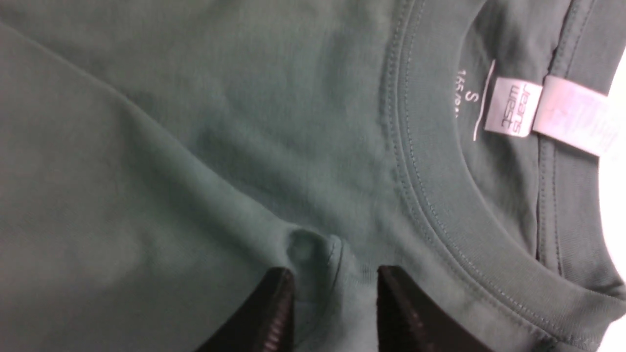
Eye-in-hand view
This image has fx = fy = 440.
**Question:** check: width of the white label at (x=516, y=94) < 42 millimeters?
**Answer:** Yes.

